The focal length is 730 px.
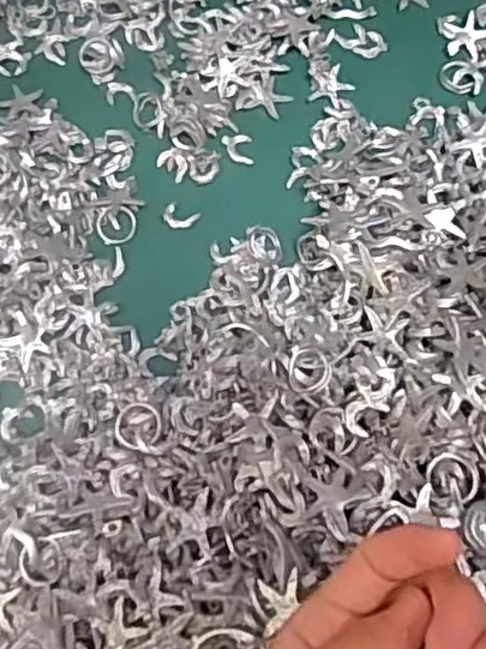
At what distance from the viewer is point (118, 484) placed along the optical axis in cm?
33.3

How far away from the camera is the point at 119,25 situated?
0.418 meters

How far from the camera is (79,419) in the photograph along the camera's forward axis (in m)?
0.352

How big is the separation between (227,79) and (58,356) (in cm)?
18.3

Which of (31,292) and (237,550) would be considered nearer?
(237,550)

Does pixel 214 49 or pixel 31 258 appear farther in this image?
pixel 214 49

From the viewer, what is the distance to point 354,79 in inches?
16.43

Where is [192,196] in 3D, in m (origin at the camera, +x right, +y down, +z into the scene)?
(-0.028, -0.072, 0.395)

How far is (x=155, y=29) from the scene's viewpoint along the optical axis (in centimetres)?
42.0

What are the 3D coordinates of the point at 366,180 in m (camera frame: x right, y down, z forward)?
(0.064, -0.076, 0.374)

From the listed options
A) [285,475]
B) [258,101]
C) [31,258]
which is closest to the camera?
[285,475]

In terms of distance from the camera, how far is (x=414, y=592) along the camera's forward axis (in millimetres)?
247

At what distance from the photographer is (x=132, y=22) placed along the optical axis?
419 millimetres

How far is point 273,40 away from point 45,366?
0.228m

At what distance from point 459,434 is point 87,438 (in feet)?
0.550

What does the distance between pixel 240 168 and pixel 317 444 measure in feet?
0.532

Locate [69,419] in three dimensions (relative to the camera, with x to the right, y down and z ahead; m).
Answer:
(-0.083, 0.043, 0.352)

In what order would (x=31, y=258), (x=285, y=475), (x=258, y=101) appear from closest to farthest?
(x=285, y=475)
(x=31, y=258)
(x=258, y=101)

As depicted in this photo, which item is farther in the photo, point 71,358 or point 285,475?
point 71,358

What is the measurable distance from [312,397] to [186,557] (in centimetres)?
8.7

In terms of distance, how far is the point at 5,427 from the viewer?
36.1 cm

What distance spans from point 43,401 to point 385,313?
169 millimetres

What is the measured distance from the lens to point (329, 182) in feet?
1.238
